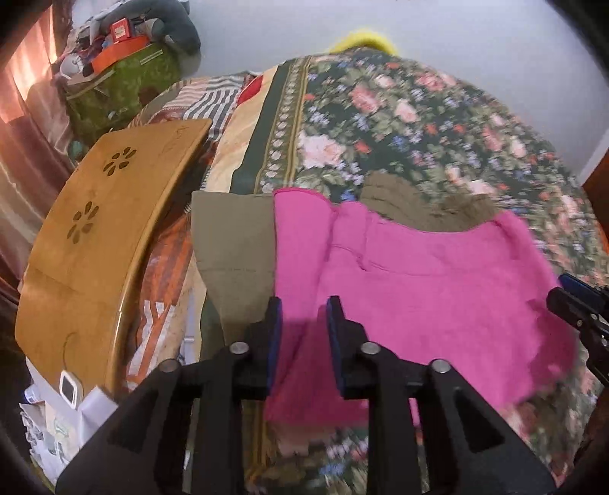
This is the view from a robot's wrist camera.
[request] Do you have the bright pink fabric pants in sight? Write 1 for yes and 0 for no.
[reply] 1
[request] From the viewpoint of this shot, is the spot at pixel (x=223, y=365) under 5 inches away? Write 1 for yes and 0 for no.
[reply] 1
